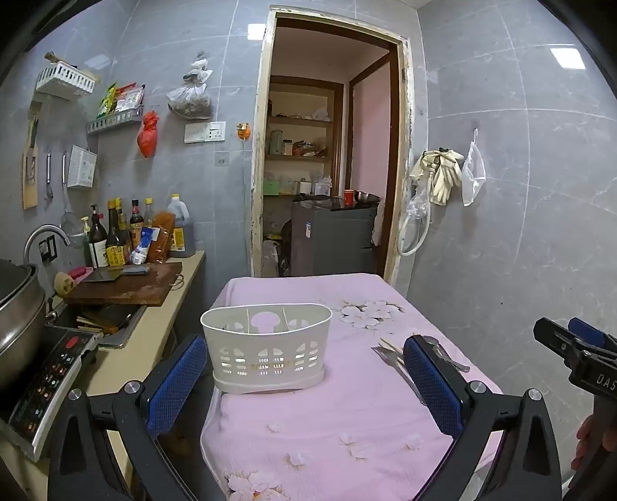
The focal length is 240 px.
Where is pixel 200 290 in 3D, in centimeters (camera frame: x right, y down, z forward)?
(-49.6, 17.9, 100.1)

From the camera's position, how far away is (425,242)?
113.0 centimetres

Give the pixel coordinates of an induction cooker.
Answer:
(50, 382)

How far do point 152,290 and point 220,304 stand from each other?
20.9 cm

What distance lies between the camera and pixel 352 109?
1943 millimetres

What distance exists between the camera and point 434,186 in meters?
0.927

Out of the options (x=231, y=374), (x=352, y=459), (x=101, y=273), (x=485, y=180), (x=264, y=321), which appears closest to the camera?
(x=352, y=459)

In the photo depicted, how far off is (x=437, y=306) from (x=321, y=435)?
39.58 inches

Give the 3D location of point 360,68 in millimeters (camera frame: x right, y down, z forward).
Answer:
(468, -1651, 1643)

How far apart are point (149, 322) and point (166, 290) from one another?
136 millimetres

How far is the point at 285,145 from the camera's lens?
2.144m

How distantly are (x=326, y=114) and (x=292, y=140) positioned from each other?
44.3 cm

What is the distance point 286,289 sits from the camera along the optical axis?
66.4cm

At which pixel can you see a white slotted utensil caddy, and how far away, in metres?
(266,347), 0.293 metres

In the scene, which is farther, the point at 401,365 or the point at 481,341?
the point at 481,341

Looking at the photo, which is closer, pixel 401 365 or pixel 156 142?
pixel 401 365

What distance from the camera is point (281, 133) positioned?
210.5 centimetres

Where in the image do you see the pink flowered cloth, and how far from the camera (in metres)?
[348, 417], 0.279 metres

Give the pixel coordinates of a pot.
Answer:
(15,316)

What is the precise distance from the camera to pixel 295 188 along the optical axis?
7.356 feet

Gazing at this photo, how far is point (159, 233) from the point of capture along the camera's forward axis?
77.2 centimetres

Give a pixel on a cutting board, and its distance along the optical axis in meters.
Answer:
[127, 285], 0.532 meters

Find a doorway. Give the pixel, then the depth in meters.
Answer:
[328,153], 2.261 meters
